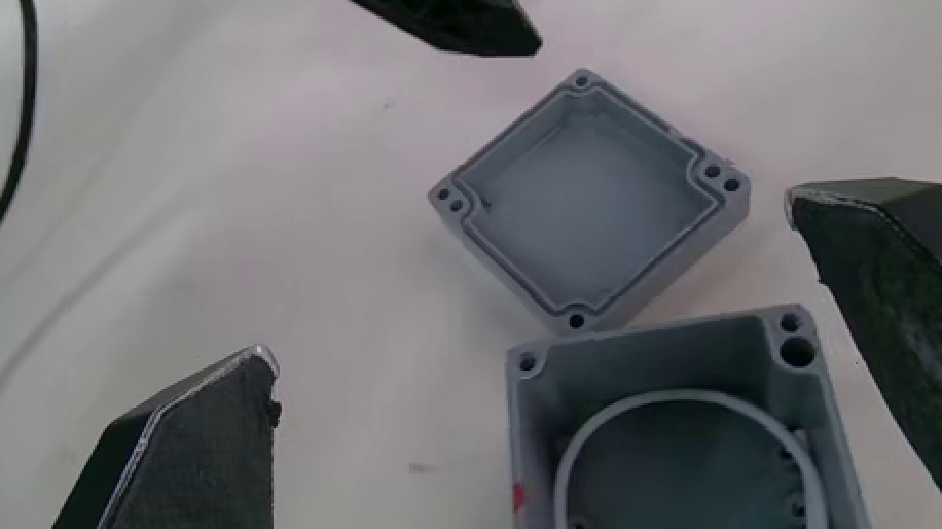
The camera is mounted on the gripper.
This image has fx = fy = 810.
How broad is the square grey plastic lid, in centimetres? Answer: 7.1 centimetres
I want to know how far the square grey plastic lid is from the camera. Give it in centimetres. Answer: 24.7 centimetres
